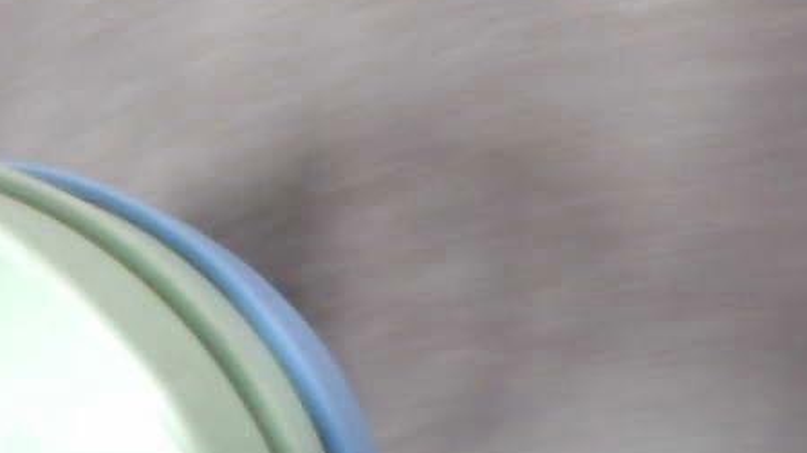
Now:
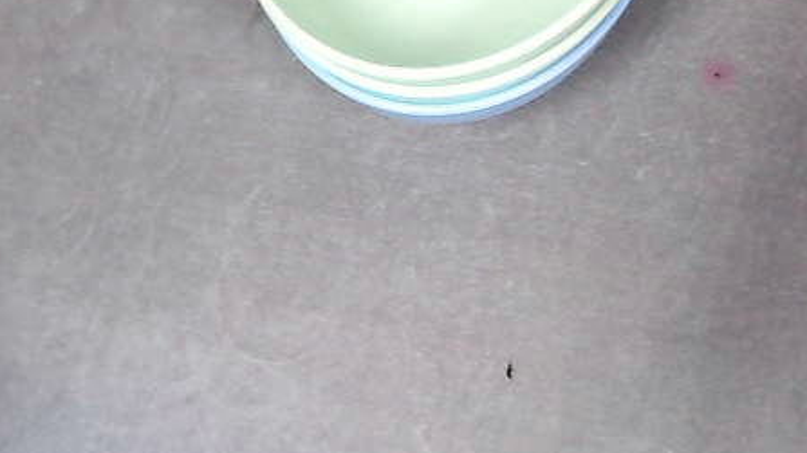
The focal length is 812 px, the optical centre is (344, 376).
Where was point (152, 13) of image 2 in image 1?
out of view
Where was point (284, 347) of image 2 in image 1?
out of view
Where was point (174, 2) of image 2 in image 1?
hidden
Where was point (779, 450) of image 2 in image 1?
out of view
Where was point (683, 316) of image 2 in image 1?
out of view
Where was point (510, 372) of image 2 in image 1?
out of view
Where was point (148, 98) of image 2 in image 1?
out of view
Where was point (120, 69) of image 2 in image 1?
out of view
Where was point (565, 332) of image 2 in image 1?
out of view
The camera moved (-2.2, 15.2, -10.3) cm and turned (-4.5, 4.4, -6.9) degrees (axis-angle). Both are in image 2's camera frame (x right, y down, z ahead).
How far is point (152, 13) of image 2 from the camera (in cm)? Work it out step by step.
Same point in image 1: out of view, so can't triangulate
Depth ≈ 35.5 cm
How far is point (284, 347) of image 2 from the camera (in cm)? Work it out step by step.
Same point in image 1: out of view, so can't triangulate
Depth ≈ 33.4 cm
